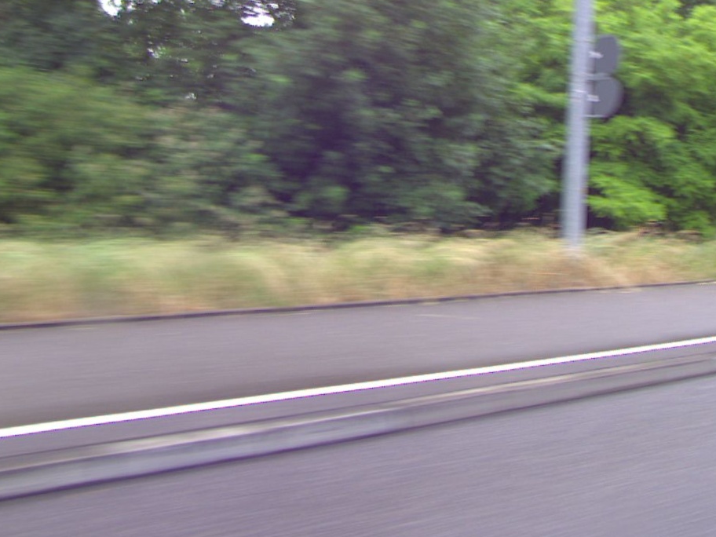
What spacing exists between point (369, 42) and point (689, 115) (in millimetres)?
9543

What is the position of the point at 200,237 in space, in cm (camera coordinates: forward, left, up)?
(981, 203, 39)

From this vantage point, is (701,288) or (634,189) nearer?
(701,288)

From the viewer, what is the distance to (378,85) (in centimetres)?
1192

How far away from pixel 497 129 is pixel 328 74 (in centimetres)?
492

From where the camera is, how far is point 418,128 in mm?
13080

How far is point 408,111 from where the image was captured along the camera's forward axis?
39.4 feet

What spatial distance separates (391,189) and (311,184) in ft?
4.24

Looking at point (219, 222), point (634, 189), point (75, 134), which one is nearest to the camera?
point (75, 134)

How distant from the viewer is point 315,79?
11570mm

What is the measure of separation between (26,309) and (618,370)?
5.25 m

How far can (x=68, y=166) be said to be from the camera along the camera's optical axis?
10130 mm

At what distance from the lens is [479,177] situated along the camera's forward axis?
14802mm

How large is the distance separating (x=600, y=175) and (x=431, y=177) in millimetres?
4827

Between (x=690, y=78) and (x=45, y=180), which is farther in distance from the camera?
(x=690, y=78)

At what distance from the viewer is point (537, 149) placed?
13877 millimetres

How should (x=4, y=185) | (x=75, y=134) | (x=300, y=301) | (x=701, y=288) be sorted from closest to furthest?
(x=300, y=301) → (x=4, y=185) → (x=75, y=134) → (x=701, y=288)

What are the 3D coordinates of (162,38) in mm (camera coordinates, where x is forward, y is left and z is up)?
(13014, 3374, 3818)

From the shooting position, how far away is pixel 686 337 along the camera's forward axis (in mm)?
8303

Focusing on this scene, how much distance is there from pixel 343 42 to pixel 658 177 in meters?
9.05

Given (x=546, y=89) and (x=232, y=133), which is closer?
(x=232, y=133)

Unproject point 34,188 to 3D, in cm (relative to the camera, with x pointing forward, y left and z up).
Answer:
(994, 426, 102)

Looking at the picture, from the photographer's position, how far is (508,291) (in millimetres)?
10334
